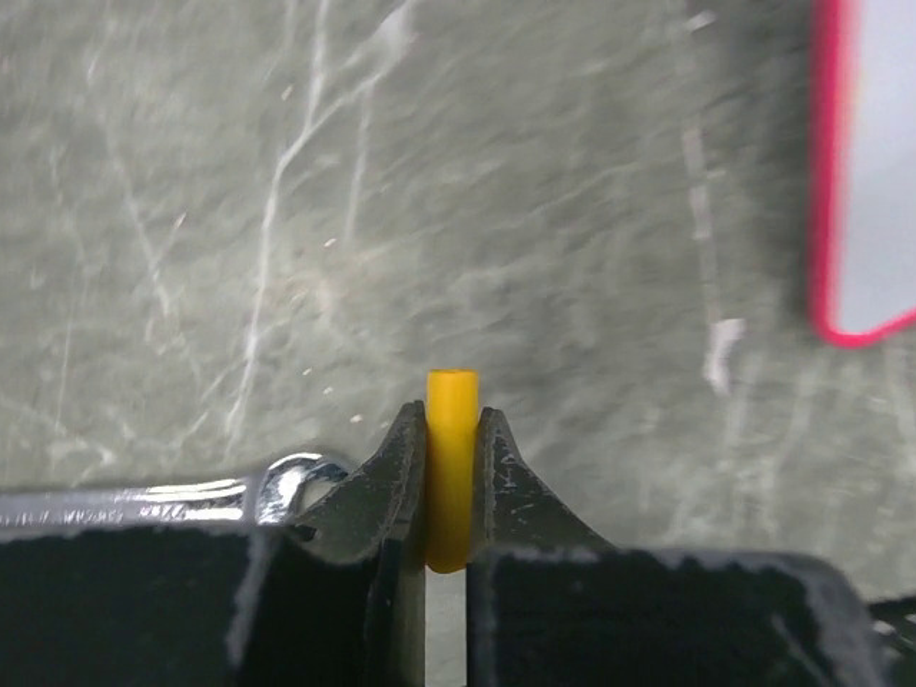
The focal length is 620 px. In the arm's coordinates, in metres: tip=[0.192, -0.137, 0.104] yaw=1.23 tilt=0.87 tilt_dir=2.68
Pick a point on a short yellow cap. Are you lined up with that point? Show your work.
Short yellow cap: pixel (451, 457)
Going straight down, the gripper lands at: (437, 385)
Error right in the image: about -0.005 m (measured parallel to the ground, though from here the point appears right of the landing spot)
Error up in the image: about -0.004 m
Image right, in the arm's axes = (cos(yaw), sin(yaw)) = (cos(1.23), sin(1.23)) = (0.334, 0.942)
Image up, in the arm's axes = (-sin(yaw), cos(yaw)) = (-0.942, 0.334)
Move = error right * image right + error up * image up = -0.005 * (0.334, 0.942) + (-0.004) * (-0.942, 0.334) = (0.002, -0.006) m
Goal = tip + move = (0.192, -0.137) + (0.002, -0.006) = (0.194, -0.143) m
Distance to move = sqrt(0.002^2 + (-0.006)^2) = 0.006 m
Lined up (within 0.02 m)? 0.006 < 0.02, so yes
